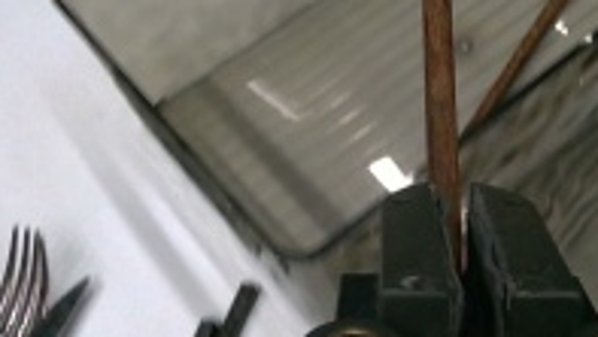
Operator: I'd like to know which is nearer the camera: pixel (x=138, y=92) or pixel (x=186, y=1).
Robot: pixel (x=138, y=92)
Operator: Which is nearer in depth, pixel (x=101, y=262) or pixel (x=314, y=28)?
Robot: pixel (x=101, y=262)
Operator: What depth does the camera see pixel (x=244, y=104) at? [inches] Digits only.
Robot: 11.8
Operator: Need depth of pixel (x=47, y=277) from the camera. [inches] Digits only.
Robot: 10.4
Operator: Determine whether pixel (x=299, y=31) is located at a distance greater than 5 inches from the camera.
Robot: Yes
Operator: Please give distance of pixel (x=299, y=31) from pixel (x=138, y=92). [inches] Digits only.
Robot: 4.9
